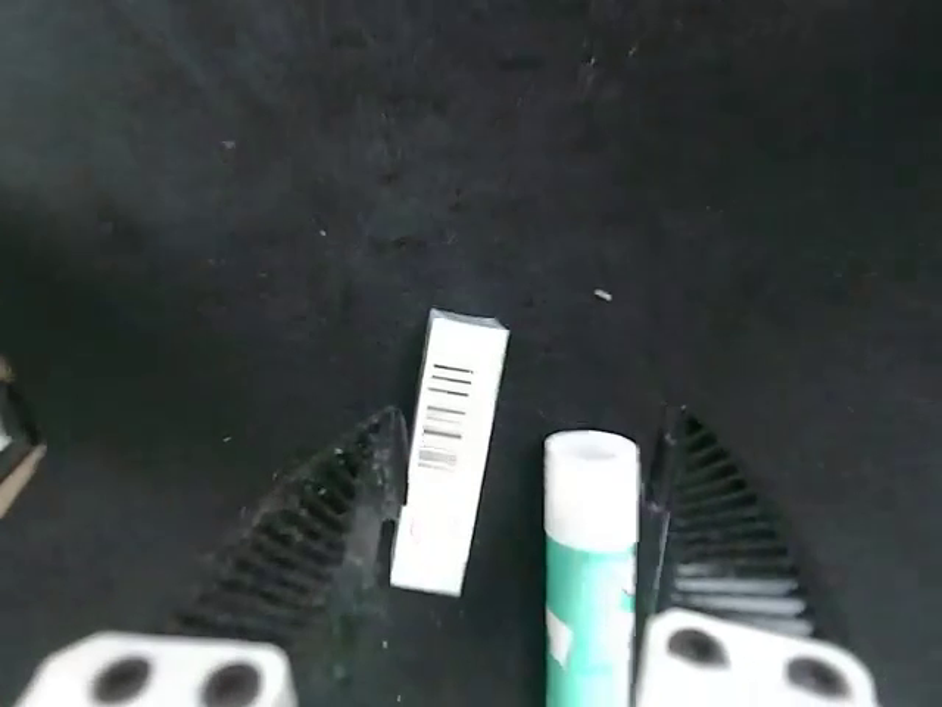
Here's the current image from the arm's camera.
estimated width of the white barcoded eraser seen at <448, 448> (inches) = 0.6
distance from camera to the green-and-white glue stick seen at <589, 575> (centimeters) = 13.6
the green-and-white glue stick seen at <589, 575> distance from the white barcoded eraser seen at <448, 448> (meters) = 0.039
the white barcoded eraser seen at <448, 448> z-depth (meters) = 0.135
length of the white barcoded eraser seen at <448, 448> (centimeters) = 6.0
